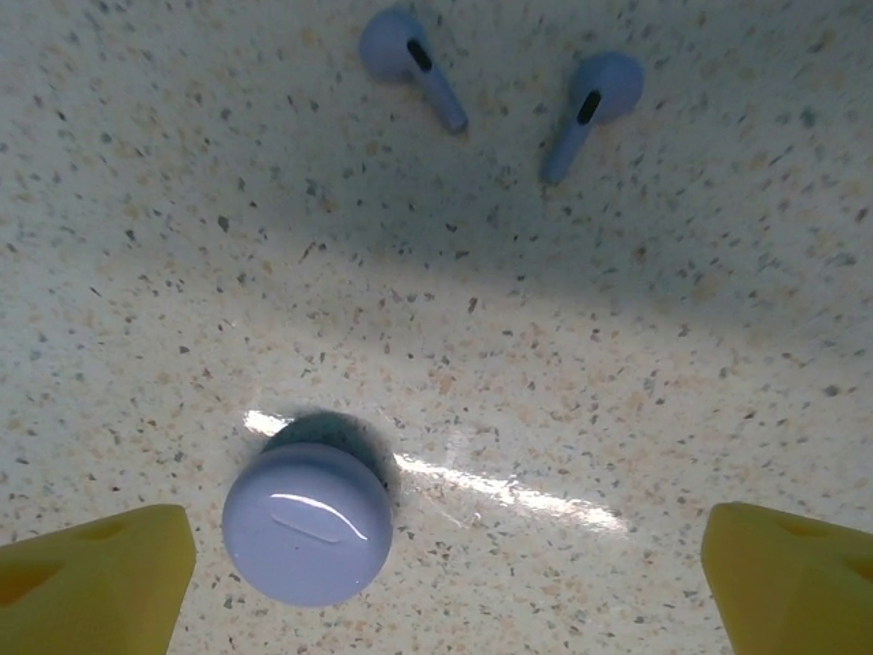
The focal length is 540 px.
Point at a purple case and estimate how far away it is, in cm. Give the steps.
Position in the image: (308, 524)
Edge pixels: (223, 524), (392, 524)
Apparent span = 392 - 223 = 169 px
Real span: about 4.8 cm
Depth = focal length * real span / apparent span = 540 * 4.8 / 169 = 15.3 cm
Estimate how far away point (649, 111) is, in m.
0.136
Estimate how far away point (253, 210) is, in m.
0.147
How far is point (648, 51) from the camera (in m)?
0.132
